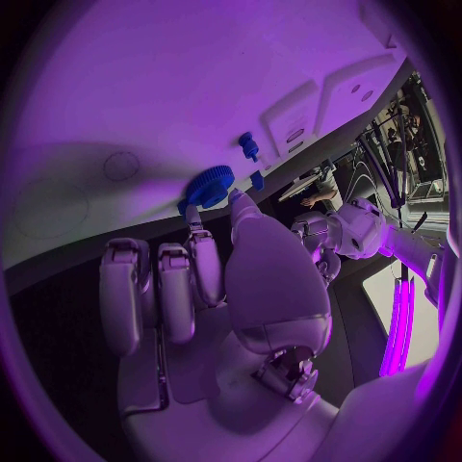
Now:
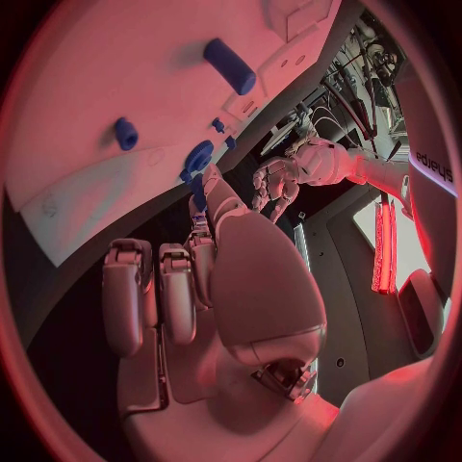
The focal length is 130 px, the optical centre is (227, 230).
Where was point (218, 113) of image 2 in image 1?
[253, 125]
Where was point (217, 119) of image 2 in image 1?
[248, 135]
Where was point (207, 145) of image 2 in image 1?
[224, 174]
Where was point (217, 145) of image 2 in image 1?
[239, 179]
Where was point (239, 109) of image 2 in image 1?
[283, 133]
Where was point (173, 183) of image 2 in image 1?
[168, 212]
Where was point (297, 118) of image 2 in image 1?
[320, 172]
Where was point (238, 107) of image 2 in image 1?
[283, 129]
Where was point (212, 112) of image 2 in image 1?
[244, 115]
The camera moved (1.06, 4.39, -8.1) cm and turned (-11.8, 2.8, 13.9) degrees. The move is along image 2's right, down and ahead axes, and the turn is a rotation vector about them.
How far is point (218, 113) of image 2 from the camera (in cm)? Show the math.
Same point in image 1: (253, 125)
Lens distortion: too large to triangulate
Depth ≈ 15.7 cm
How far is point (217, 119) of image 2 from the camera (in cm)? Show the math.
Same point in image 1: (248, 135)
Lens distortion: too large to triangulate
Depth ≈ 16.8 cm
